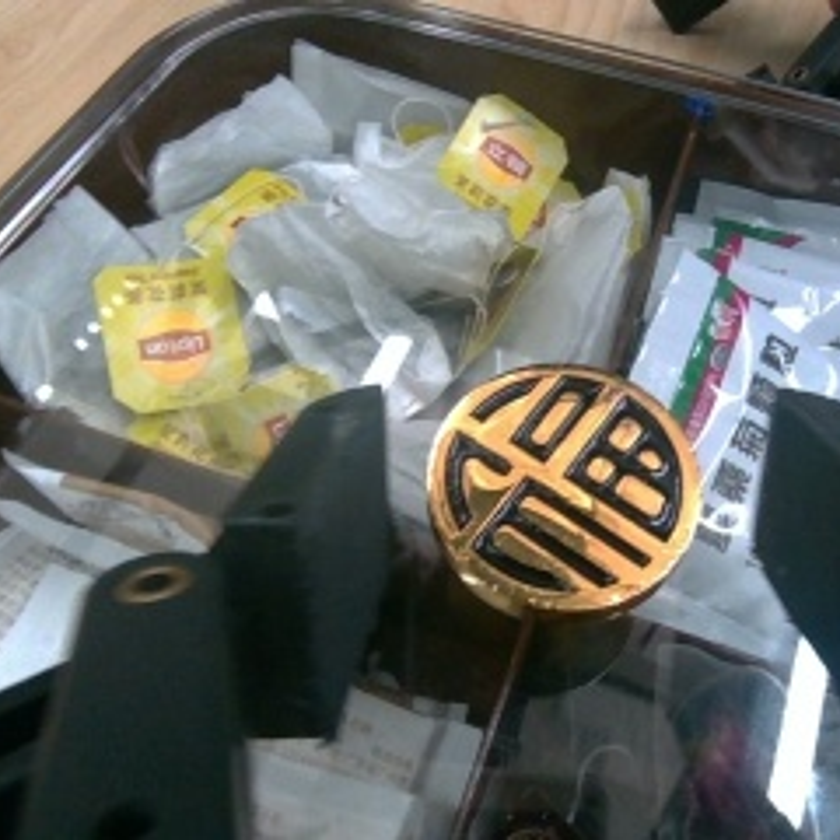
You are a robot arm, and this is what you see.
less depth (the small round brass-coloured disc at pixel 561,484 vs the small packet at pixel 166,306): The small round brass-coloured disc
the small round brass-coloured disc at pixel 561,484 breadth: 3 centimetres
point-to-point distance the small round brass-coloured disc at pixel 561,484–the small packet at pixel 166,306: 11 centimetres
